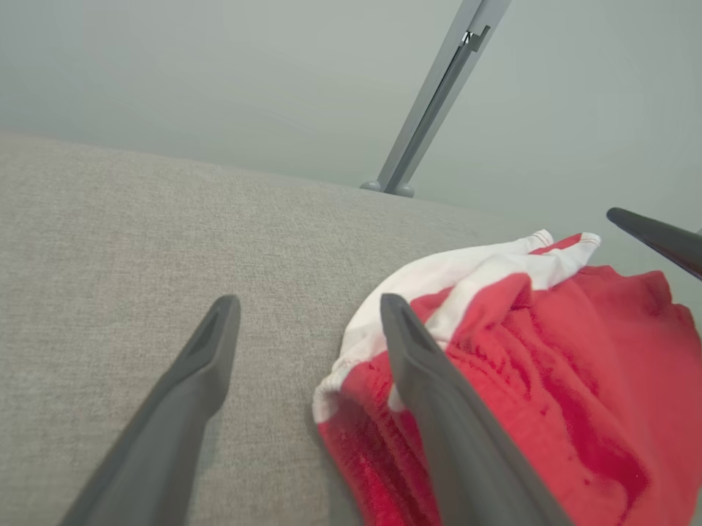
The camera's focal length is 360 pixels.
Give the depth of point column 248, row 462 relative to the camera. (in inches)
about 4.4 in
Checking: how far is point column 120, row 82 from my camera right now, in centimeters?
about 42.5 cm
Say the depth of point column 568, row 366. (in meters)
about 0.158 m
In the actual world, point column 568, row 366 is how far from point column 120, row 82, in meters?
about 0.539 m
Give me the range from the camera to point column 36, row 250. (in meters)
about 0.142 m
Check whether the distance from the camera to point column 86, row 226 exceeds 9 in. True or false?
false
